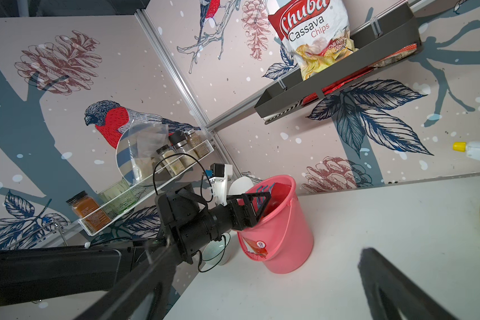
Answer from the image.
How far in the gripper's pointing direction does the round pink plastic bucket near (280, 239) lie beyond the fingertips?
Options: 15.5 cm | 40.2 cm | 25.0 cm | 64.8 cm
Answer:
25.0 cm
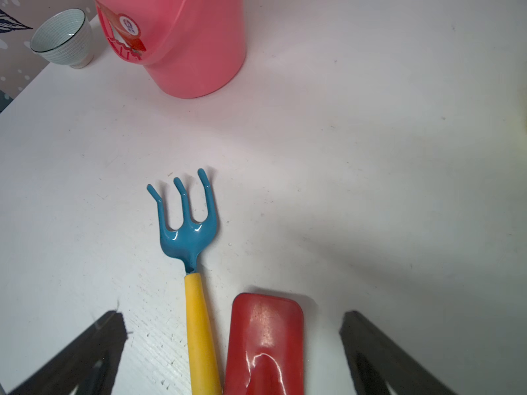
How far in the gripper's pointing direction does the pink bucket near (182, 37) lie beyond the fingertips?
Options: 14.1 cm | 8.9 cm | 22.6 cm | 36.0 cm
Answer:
22.6 cm
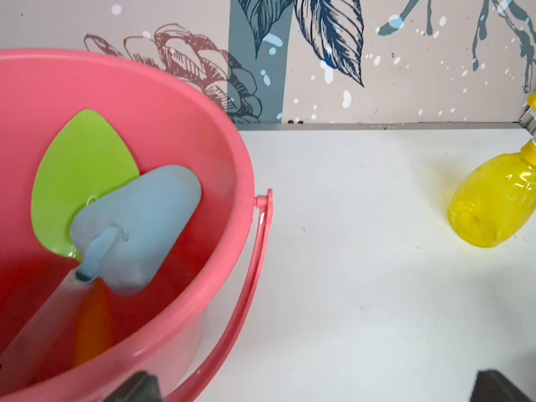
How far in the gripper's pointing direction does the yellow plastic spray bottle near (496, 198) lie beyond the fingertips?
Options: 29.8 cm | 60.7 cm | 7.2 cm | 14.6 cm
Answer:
29.8 cm
